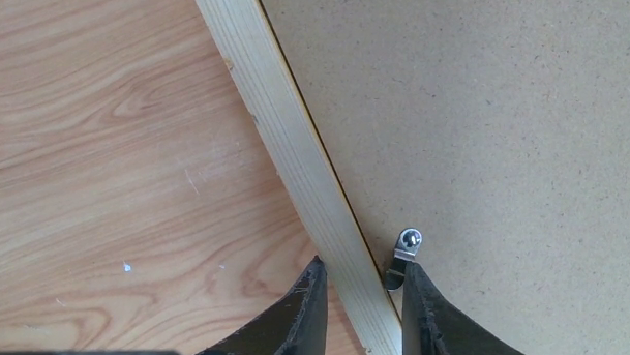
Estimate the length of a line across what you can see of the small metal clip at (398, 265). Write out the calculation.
Actual span ~ 2.5 cm
Edge pixels: (388, 290), (414, 228)
Span in the image = sqrt((414 - 388)**2 + (290 - 228)**2) = 67 px
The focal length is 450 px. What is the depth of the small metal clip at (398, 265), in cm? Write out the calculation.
Distance = focal length * actual span / span in the image = 450 * 2.5 / 67 = 16.8 cm
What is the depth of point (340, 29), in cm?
13.5
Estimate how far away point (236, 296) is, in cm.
16.2
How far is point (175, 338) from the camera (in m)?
0.165
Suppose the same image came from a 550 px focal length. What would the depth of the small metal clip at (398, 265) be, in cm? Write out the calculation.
Distance = focal length * actual span / span in the image = 550 * 2.5 / 67 = 20.5 cm
